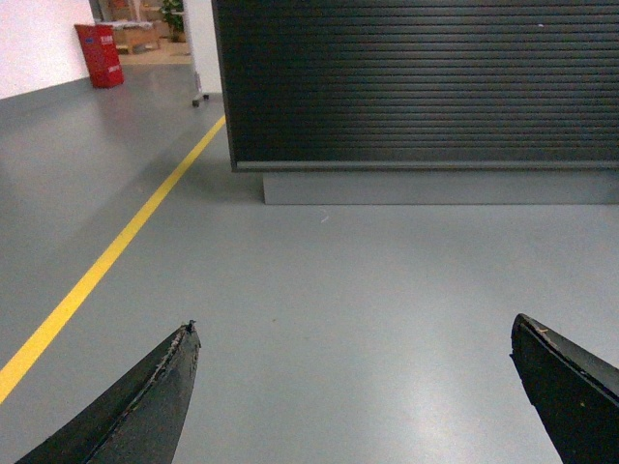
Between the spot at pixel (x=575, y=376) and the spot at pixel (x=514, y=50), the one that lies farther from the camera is the spot at pixel (x=514, y=50).
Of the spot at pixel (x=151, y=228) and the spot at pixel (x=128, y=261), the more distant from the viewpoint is the spot at pixel (x=151, y=228).
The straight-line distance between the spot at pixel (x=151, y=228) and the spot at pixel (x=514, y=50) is 50 in.
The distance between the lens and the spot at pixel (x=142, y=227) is 51 in.
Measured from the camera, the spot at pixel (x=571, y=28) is 44 in away.
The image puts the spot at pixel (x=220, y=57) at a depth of 46 in.
